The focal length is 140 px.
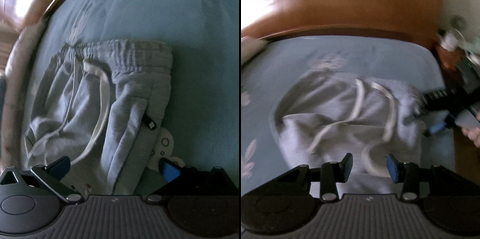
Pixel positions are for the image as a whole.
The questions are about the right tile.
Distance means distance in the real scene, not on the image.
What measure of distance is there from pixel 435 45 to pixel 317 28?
0.599 m

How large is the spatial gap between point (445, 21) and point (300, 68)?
69.7 cm

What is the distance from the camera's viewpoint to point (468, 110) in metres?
0.157

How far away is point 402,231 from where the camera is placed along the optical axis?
3.5 centimetres

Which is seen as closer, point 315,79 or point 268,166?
point 268,166

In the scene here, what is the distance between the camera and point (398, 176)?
8.5 cm

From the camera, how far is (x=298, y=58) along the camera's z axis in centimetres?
47.8

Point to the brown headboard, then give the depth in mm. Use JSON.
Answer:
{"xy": [352, 16], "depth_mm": 504}

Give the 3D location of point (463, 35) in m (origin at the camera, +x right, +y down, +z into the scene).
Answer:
(0.526, -0.452, 0.451)

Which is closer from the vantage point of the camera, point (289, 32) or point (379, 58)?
point (379, 58)

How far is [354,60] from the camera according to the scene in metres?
0.440

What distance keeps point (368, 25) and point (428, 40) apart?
0.936ft

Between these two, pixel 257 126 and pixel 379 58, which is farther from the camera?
pixel 379 58

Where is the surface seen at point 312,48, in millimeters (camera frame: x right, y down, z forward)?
(-218, -317, 522)

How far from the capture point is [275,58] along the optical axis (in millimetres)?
512

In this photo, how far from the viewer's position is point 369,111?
1.012 ft

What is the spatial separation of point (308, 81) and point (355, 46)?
25.5 cm

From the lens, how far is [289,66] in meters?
0.454
